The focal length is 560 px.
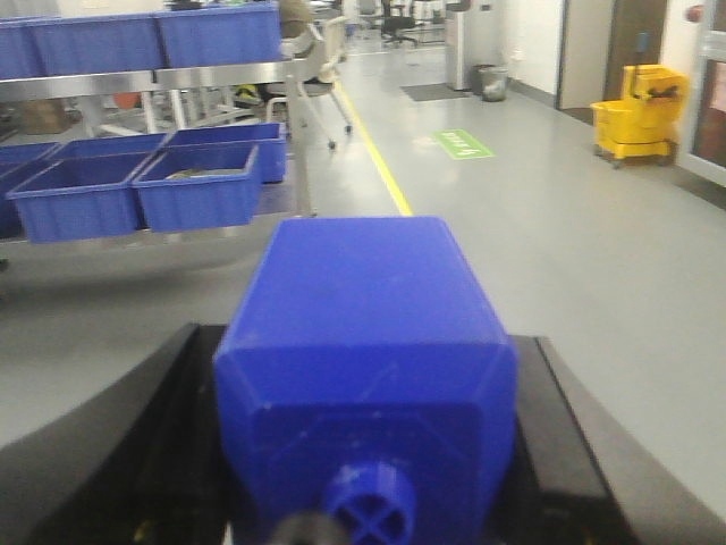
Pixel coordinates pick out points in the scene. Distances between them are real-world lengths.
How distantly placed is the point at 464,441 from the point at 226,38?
1737mm

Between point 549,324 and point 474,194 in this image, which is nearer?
point 549,324

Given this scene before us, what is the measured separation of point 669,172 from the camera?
3.096 m

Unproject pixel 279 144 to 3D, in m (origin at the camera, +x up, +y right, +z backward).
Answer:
(0.376, -0.256, -2.064)

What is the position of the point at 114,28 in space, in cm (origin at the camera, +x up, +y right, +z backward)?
(62.6, -67.4, -162.5)

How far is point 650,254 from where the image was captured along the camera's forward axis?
7.491 feet

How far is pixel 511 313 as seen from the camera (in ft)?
6.404

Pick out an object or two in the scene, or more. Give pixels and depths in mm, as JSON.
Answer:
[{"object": "small round cap", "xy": [370, 512], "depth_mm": 76}]

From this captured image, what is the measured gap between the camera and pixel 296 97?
5.411 ft

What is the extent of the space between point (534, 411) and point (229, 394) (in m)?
0.046

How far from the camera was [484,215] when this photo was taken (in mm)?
2703

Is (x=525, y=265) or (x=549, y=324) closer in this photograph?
(x=549, y=324)

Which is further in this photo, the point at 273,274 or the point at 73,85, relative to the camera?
the point at 73,85

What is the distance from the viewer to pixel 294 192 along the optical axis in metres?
2.036

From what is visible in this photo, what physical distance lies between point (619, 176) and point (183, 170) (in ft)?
7.606

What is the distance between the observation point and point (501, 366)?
3.09 inches

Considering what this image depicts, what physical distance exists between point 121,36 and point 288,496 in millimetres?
1803

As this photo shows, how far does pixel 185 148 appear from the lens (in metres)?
2.035
